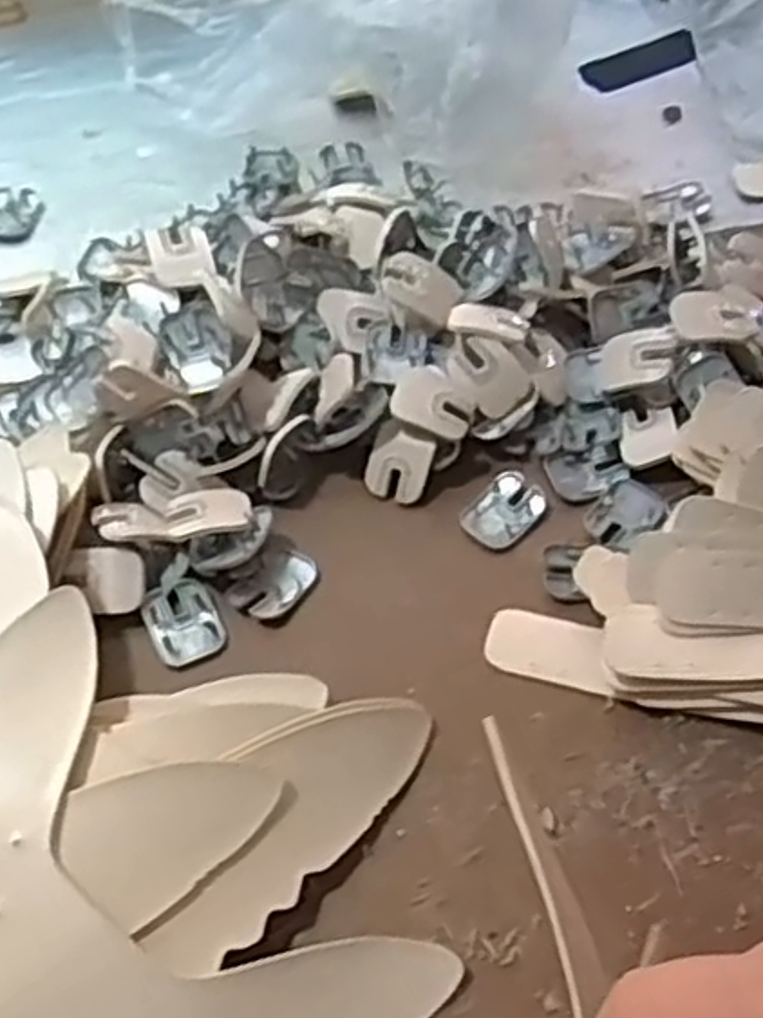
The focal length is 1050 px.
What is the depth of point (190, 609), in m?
0.478
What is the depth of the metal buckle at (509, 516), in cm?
51.1
